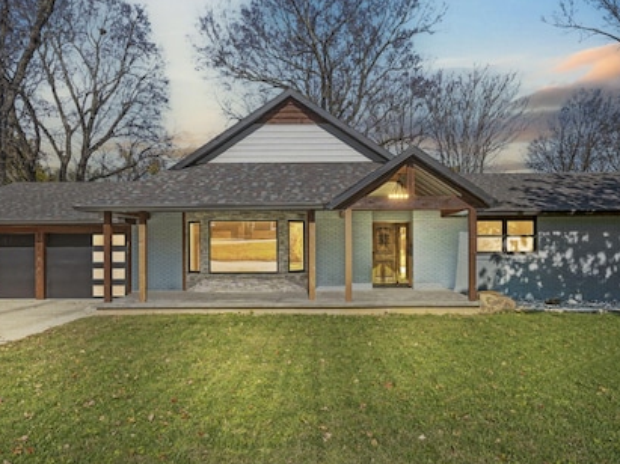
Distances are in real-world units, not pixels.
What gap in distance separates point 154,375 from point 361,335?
4.14m

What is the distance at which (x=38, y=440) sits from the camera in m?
4.65

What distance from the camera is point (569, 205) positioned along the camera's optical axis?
46.9 ft

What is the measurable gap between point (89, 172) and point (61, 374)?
1033 inches

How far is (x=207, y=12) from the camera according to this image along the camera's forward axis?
25.6m

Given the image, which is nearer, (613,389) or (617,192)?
(613,389)

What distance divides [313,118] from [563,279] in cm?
977

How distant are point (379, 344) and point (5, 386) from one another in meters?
5.87

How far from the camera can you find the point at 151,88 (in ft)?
93.0

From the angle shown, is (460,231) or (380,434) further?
(460,231)

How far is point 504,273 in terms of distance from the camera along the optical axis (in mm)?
14784

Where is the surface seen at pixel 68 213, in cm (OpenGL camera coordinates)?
(-792, 60, -1546)

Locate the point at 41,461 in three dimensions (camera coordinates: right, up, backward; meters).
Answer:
(-2.45, -2.11, -4.22)

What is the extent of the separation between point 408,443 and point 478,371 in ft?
9.29

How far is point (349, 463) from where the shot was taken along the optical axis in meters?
4.11

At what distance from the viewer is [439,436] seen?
15.1 feet

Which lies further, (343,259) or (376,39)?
(376,39)

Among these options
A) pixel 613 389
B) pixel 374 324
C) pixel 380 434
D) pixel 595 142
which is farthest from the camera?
pixel 595 142

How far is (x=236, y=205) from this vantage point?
11.9 m

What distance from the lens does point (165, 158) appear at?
3004cm

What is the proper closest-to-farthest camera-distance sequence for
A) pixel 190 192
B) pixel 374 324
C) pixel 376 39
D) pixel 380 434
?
1. pixel 380 434
2. pixel 374 324
3. pixel 190 192
4. pixel 376 39

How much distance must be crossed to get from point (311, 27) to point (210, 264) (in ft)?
57.3

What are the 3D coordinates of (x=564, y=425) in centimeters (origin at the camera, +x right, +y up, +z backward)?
(277, -210, -480)
